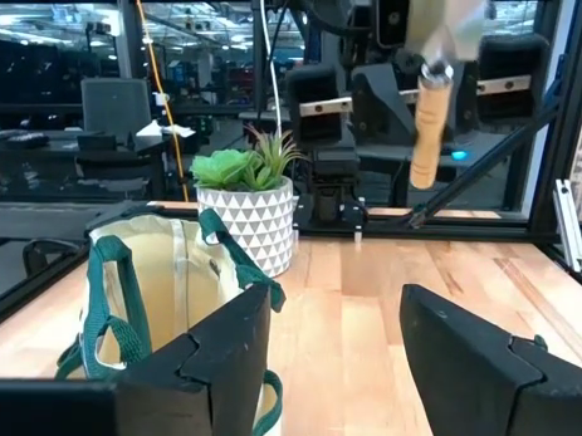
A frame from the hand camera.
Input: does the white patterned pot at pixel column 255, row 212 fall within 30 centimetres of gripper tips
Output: no
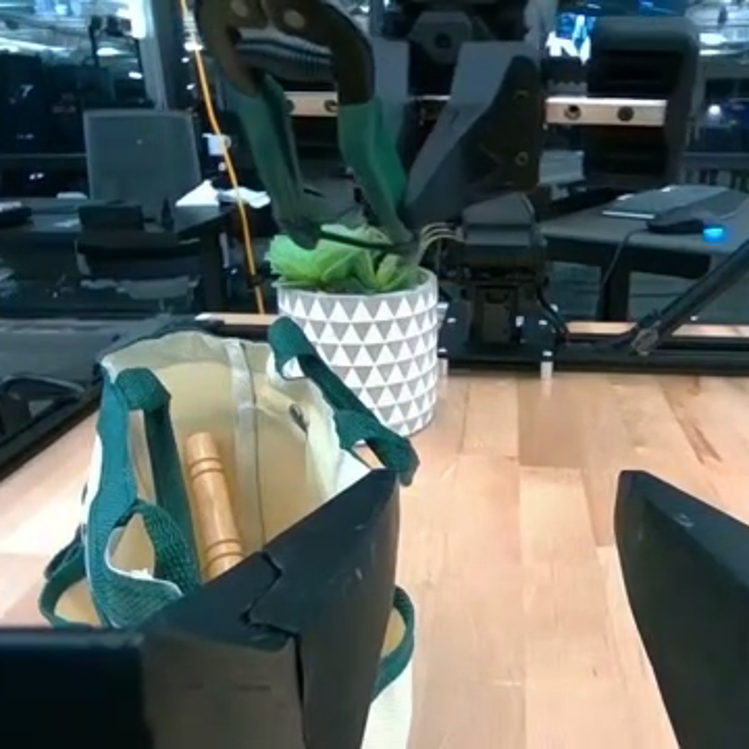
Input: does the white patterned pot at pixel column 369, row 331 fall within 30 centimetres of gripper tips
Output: no
